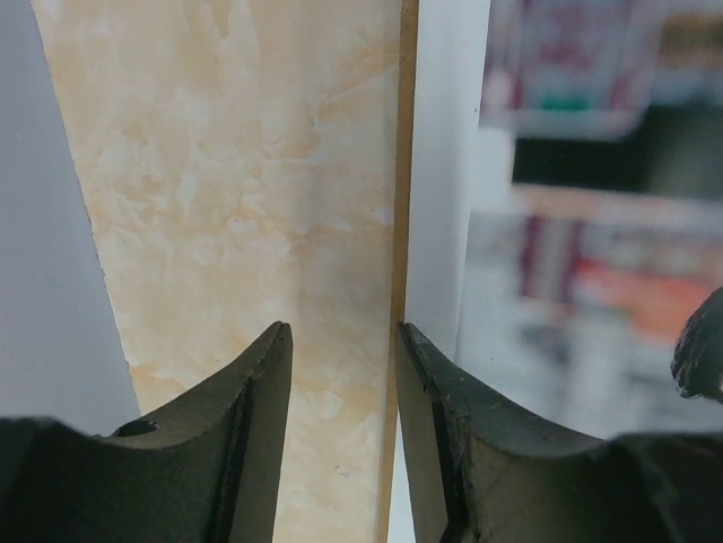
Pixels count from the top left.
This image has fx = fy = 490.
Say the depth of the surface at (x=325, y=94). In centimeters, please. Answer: 14.0 cm
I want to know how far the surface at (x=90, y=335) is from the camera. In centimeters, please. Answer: 23.7 cm
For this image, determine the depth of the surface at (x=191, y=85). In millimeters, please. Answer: 157 mm
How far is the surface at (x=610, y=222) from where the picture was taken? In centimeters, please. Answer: 12.2 cm
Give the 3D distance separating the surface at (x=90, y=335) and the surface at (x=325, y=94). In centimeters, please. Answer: 17.8 cm
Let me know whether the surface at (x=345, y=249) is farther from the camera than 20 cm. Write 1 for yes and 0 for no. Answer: 0
